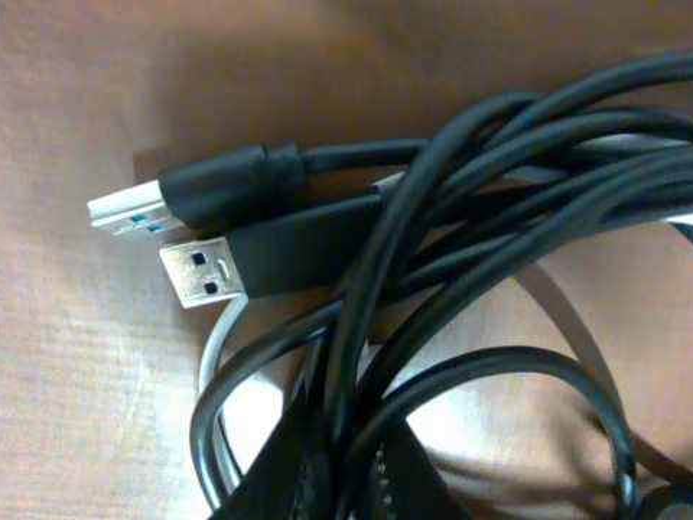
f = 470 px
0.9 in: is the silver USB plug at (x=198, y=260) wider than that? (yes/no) no
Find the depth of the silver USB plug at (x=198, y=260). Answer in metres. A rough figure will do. 0.09
